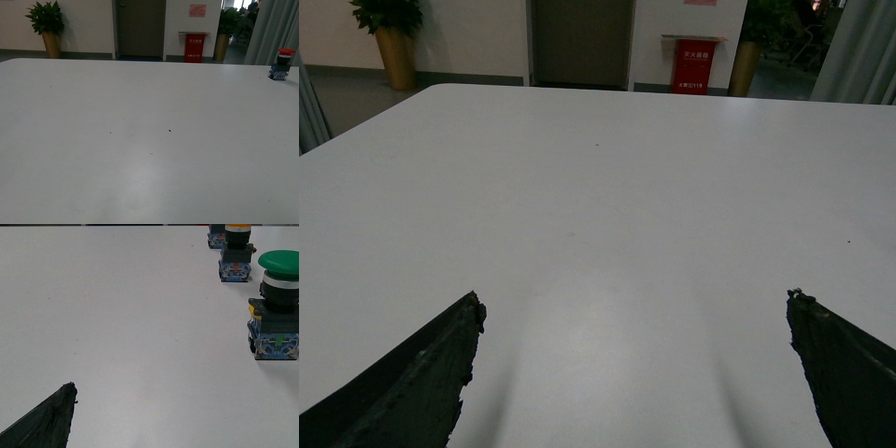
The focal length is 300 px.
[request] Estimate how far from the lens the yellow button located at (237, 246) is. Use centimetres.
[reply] Somewhere near 33.0 cm.
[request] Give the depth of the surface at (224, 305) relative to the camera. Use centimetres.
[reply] I'd say 31.1 cm.
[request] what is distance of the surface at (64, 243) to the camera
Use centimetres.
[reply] Somewhere near 51.0 cm.
